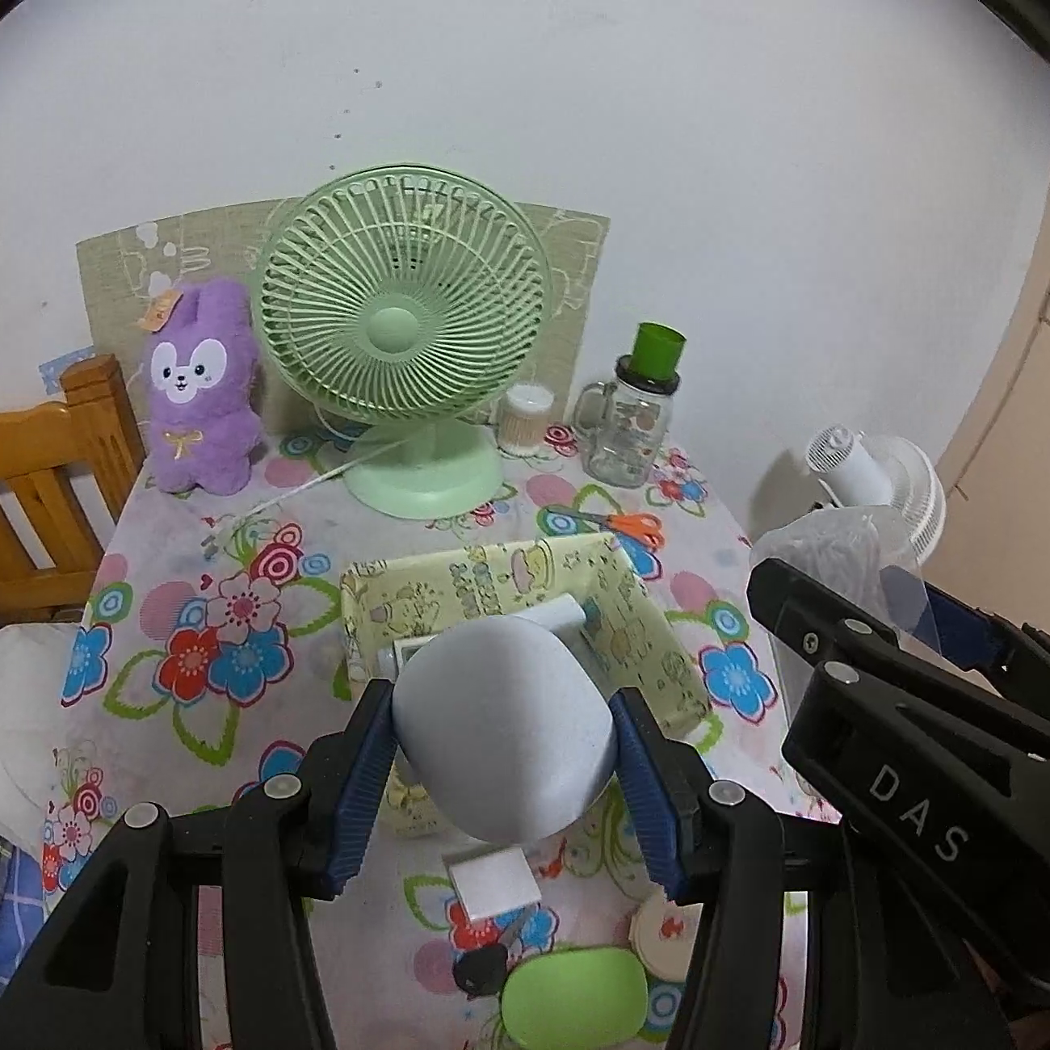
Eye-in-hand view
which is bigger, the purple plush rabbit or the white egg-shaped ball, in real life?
the purple plush rabbit
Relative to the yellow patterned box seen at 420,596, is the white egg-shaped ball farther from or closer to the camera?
closer
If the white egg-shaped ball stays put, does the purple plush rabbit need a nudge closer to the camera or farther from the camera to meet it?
closer
